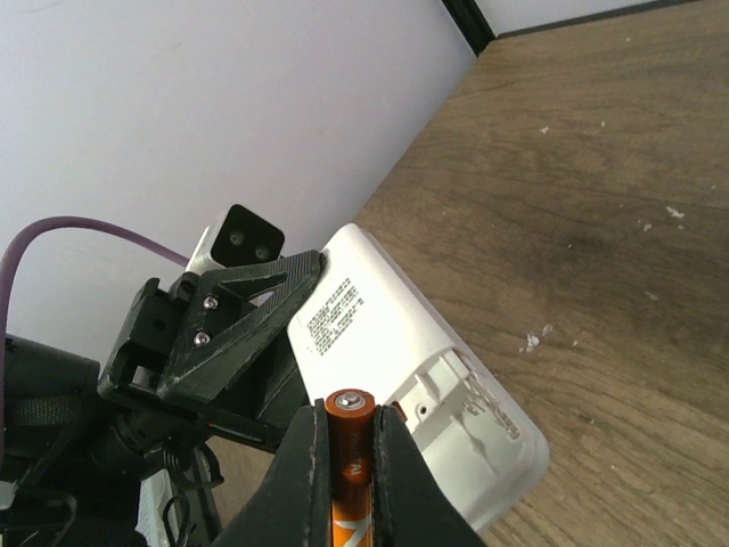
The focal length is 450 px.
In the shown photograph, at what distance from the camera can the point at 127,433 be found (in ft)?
0.76

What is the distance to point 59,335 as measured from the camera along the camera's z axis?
555 millimetres

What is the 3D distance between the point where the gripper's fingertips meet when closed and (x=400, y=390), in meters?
0.03

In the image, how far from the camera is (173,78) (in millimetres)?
535

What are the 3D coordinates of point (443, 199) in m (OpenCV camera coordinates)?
(0.095, -0.086, 0.519)

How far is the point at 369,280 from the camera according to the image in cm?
15.8

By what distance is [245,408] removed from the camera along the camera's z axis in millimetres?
205

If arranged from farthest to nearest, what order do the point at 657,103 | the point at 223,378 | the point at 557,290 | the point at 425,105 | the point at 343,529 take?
the point at 425,105 > the point at 657,103 > the point at 557,290 > the point at 223,378 > the point at 343,529

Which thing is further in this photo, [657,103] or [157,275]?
[157,275]

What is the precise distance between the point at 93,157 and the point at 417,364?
0.54 m

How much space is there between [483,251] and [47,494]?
1.228 ft

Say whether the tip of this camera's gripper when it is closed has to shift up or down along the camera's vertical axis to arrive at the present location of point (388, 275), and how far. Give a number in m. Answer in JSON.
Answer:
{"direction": "up", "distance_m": 0.034}

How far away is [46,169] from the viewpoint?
50.0 cm

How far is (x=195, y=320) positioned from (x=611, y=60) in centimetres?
49.1

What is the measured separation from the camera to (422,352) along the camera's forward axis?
0.414 ft

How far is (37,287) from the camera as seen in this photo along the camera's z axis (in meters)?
0.53

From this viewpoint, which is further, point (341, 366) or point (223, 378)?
point (223, 378)

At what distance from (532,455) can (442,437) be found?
2.4 cm

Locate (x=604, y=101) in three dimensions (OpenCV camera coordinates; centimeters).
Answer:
(23.9, -16.9, 43.5)

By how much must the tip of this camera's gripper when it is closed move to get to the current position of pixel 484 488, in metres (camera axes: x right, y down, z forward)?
(0.027, 0.015, 0.007)

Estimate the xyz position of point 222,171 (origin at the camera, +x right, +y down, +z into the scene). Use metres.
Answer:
(-0.187, -0.137, 0.594)

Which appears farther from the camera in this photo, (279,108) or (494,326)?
(279,108)

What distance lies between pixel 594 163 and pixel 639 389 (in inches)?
8.49

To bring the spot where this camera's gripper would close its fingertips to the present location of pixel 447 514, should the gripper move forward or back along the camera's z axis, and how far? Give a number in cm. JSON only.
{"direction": "back", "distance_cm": 4.0}

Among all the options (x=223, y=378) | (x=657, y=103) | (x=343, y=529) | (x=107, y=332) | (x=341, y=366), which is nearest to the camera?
(x=343, y=529)

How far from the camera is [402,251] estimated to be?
0.52 m
